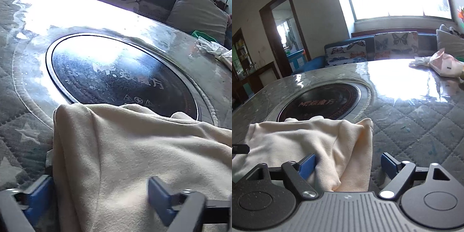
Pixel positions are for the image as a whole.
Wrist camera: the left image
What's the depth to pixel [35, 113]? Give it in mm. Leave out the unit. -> 213
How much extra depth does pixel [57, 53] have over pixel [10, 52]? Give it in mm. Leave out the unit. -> 44
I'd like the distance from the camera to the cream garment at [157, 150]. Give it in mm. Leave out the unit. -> 200
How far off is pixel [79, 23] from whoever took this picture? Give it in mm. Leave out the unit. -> 417
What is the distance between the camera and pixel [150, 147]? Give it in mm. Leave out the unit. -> 200
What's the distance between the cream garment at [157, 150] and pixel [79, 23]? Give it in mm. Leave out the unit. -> 314
